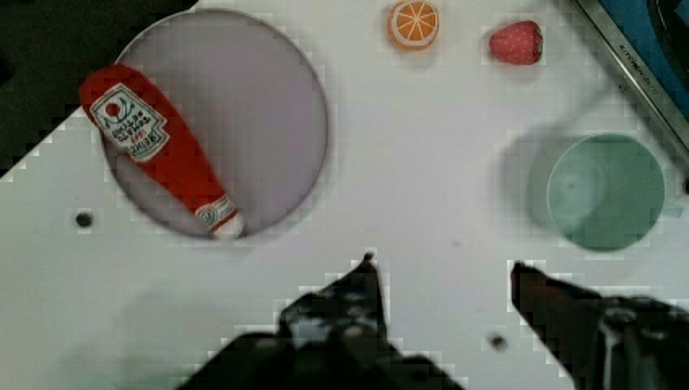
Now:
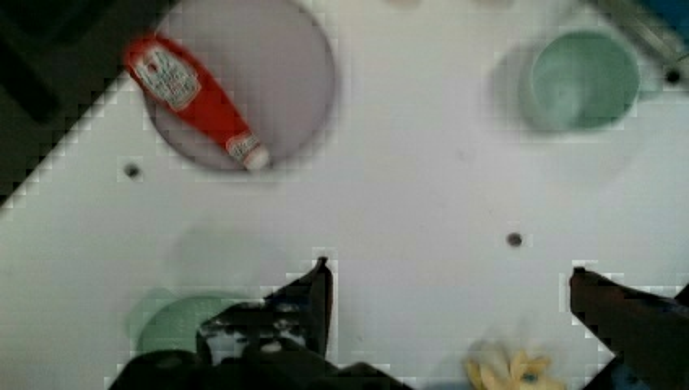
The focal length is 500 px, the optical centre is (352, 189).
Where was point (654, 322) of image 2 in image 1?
on the gripper
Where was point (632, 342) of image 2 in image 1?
on the gripper
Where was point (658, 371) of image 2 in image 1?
on the gripper
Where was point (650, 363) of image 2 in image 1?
on the gripper
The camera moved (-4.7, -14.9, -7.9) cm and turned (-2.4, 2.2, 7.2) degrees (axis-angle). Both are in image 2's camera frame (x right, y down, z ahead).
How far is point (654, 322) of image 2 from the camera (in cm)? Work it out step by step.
In image 1: it moves with the camera, so can't triangulate
Depth ≈ 13.0 cm
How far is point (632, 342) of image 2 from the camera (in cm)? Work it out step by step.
In image 1: it moves with the camera, so can't triangulate
Depth ≈ 13.9 cm
